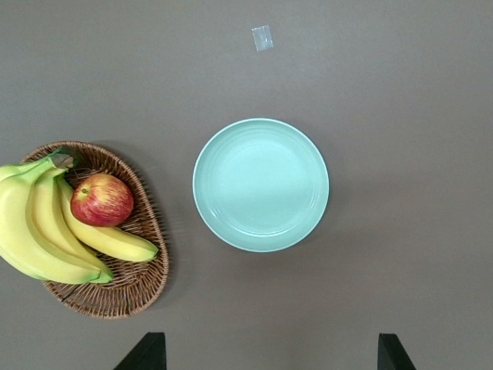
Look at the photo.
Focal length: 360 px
If the frame stays fixed, which way must the picture move to put the apple in the centre, right or left? -> Right.
Which word, right or left, makes 'the apple is not to the ___ of the gripper' true from the camera's view? -> Right.
